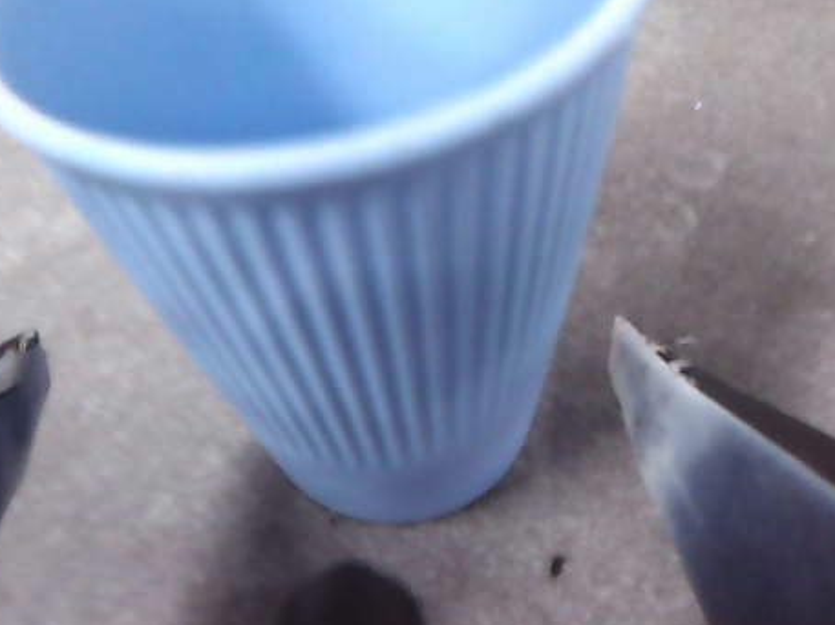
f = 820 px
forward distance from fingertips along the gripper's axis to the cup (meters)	0.024
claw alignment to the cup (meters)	left 0.005, up 0.046
